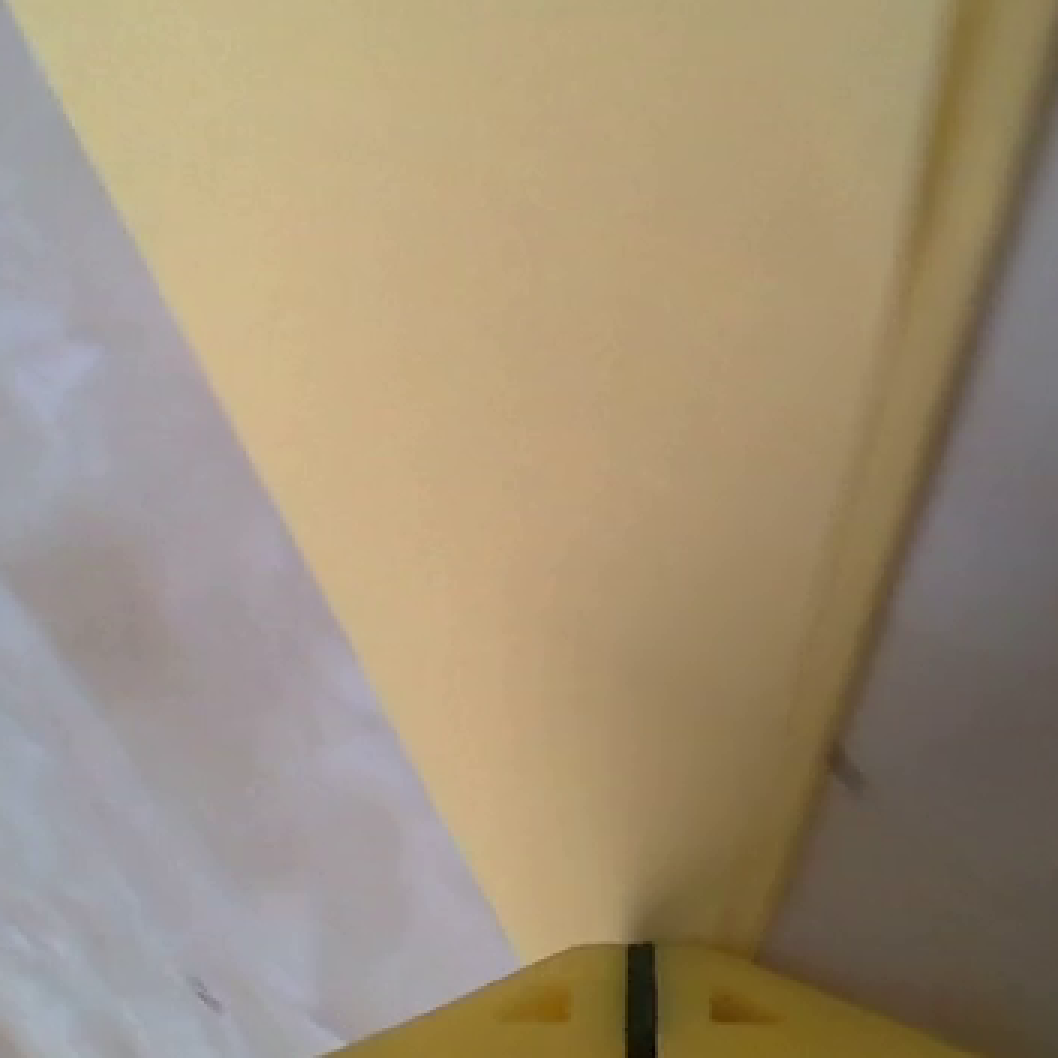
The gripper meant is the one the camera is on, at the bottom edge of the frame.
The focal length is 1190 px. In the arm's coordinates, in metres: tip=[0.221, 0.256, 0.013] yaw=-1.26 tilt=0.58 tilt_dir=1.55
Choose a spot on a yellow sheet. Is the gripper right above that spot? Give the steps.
Yellow sheet: at (557, 172)
Spot straight below the gripper: (665, 989)
Error right in the image ≈ -0.007 m
Error up in the image ≈ 0.063 m
Image right, in the arm's axes = (cos(yaw), sin(yaw)) = (cos(-1.26), sin(-1.26)) = (0.306, -0.952)
Image up, in the arm's axes = (-sin(yaw), cos(yaw)) = (0.952, 0.306)
Move = error right · image right + error up · image up = -0.007 · (0.306, -0.952) + 0.063 · (0.952, 0.306) = (0.058, 0.026) m
Target = tip + move = (0.221, 0.256) + (0.058, 0.026) = (0.279, 0.282) m
Length of the move = √(0.058² + 0.026²) = 0.064 m
Lined up (within 0.02 m)? 0.064 ≥ 0.02, so no
